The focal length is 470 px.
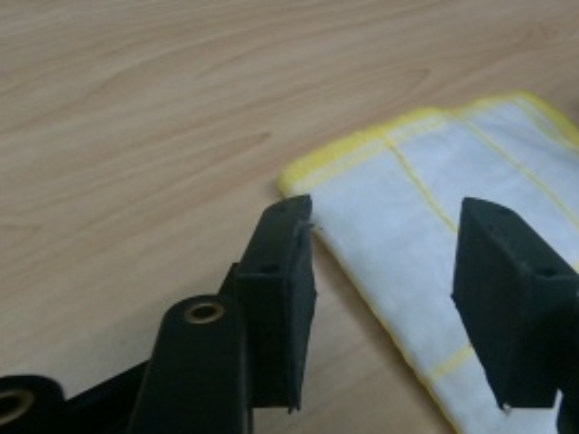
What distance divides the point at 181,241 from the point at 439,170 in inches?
3.94

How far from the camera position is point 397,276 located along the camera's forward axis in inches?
5.95

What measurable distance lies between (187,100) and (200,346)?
16.6 cm

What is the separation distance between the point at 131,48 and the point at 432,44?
15.7 cm

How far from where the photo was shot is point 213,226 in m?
0.174

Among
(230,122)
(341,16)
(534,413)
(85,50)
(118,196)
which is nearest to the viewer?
(534,413)

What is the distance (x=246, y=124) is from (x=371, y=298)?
0.097 meters

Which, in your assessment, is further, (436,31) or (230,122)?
(436,31)

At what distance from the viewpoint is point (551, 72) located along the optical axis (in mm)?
251

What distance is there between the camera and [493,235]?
0.081 metres

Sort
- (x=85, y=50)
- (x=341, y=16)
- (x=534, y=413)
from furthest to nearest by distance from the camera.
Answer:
(x=341, y=16), (x=85, y=50), (x=534, y=413)

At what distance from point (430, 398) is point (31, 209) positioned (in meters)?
0.148

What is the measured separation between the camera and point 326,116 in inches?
8.43

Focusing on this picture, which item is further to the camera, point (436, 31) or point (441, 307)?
point (436, 31)

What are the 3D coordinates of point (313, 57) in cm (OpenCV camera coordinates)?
(1.3, -8.1, 23.9)

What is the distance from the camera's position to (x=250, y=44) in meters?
0.241

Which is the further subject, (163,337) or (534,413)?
(534,413)

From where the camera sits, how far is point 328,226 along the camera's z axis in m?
0.163

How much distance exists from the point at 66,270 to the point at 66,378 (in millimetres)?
36

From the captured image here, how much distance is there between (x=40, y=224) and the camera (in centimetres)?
17.0

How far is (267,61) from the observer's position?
235mm

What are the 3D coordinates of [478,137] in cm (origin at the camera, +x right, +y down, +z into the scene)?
(8.2, -3.5, 19.8)

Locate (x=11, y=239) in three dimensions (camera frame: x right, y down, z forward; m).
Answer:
(-0.091, 0.008, 0.166)
